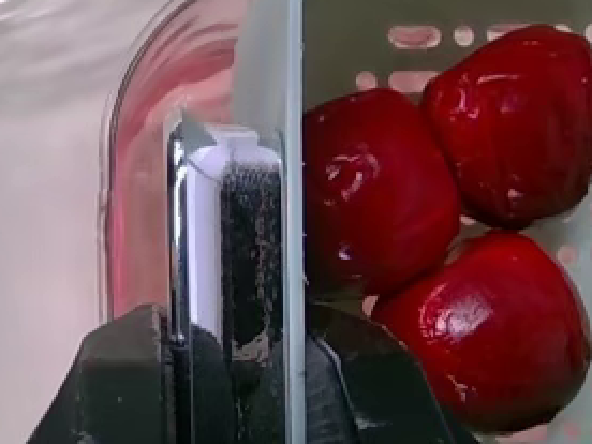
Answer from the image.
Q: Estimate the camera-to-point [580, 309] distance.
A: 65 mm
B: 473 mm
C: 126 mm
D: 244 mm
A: C: 126 mm
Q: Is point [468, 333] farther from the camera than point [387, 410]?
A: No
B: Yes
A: B: Yes
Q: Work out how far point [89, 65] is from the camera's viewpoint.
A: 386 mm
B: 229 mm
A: B: 229 mm
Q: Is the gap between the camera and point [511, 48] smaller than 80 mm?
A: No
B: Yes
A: A: No
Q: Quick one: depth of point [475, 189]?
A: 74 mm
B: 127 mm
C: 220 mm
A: B: 127 mm
